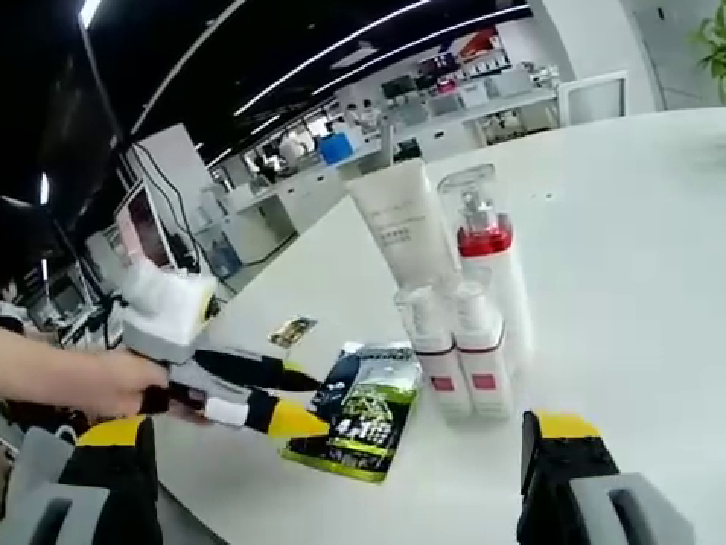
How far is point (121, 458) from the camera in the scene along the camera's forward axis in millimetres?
61

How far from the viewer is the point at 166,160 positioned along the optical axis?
145.03 inches

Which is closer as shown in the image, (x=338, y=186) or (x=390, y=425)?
(x=390, y=425)

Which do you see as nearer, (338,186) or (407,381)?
(407,381)

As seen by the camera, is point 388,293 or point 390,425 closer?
point 390,425

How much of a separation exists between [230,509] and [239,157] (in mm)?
5559

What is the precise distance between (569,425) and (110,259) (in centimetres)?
528.2

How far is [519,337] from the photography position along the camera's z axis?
0.218 meters

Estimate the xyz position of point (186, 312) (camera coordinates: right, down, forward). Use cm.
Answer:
(-13.2, 3.0, 21.4)

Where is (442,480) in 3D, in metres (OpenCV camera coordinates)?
(0.060, 0.147, 0.189)

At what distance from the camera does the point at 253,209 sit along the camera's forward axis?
3.690m

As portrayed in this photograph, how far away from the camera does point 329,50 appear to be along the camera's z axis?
395.4 centimetres

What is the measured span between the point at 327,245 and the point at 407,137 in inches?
77.76

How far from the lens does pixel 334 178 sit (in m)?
2.783

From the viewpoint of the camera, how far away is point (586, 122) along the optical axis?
867 mm

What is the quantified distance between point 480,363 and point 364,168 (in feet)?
9.743

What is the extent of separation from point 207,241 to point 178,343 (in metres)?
3.981

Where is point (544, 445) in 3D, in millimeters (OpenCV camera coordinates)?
(57, 52, 76)

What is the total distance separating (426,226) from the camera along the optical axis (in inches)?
8.35

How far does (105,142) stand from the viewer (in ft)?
1.388

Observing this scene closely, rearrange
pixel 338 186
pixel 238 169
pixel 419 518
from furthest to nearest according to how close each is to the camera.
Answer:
pixel 238 169 > pixel 338 186 > pixel 419 518

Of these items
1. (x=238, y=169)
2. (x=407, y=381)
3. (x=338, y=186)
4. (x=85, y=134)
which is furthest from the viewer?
(x=238, y=169)

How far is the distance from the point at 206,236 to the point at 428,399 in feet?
13.266
